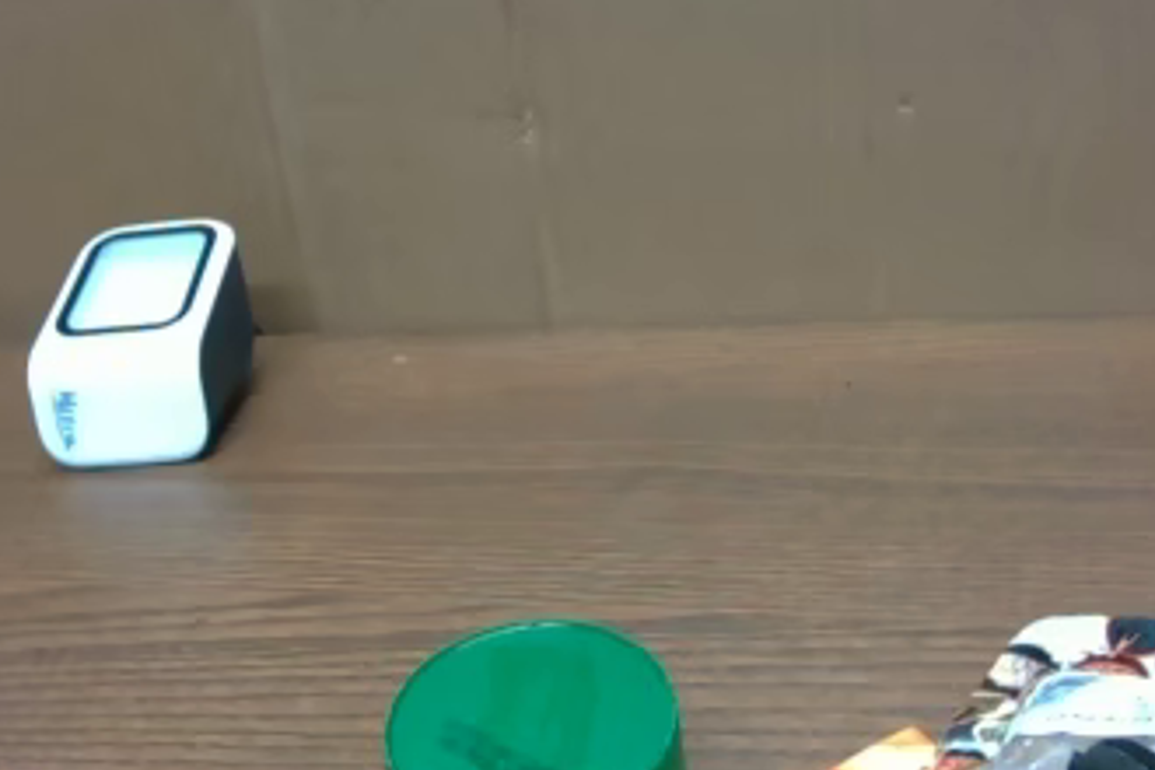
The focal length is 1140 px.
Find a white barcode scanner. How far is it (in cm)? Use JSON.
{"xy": [138, 362], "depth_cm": 54.9}
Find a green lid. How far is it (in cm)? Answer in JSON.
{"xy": [537, 761], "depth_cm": 24.1}
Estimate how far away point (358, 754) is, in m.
0.366
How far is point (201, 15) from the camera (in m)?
0.637
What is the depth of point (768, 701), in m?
0.364
